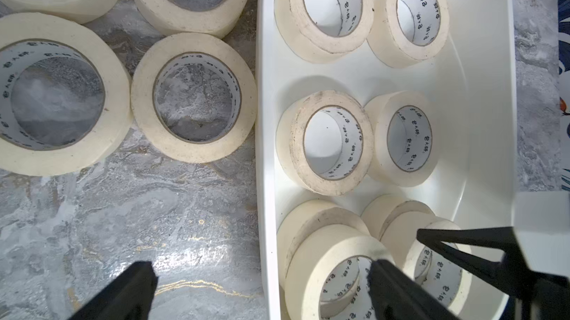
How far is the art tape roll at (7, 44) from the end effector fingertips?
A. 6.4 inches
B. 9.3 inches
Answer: B.
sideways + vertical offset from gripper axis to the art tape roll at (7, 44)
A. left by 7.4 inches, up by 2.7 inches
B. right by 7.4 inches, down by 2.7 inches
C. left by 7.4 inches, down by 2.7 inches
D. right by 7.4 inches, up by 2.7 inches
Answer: A.
